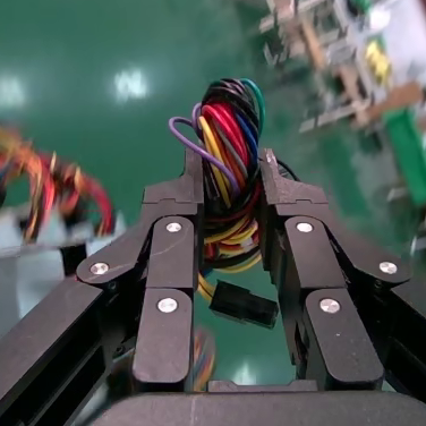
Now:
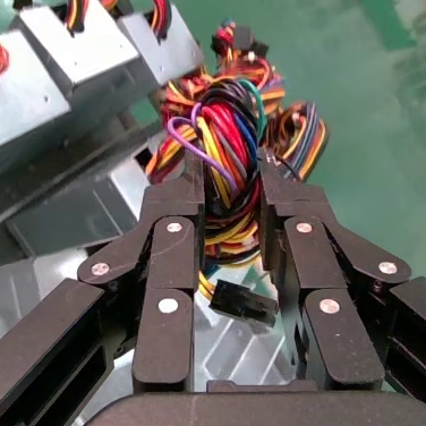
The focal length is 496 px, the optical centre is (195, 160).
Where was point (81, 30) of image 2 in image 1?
[34, 242]
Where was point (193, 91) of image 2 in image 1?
hidden
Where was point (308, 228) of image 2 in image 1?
on the gripper
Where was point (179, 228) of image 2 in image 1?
on the gripper
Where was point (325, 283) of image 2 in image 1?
on the gripper
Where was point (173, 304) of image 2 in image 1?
on the gripper
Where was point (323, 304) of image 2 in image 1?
on the gripper
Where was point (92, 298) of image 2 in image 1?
on the gripper
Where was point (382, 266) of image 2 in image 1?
on the gripper
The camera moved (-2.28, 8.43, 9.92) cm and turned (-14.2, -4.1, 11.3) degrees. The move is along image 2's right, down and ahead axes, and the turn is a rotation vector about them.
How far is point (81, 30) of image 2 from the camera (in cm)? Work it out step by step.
Same point in image 1: (34, 242)
Lens distortion: small
Without the rotation = (34, 242) rotated by (14.2, 4.1, -11.3) degrees = (81, 144)
Parallax in y = 144 - 30 = 114 px
Pixels from centre = 144 - 160 = -16 px
Depth = (focal length * move down - pixels from centre * move ahead) / parallax = (496 * 8.43 - (-16) * 9.92) / 114 = (4181.28 - (-158.72)) / 114 = 4340 / 114 = 38.1 cm
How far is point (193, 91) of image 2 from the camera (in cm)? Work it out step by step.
Same point in image 1: hidden, so can't triangulate
Depth by eye ~ 41.3 cm
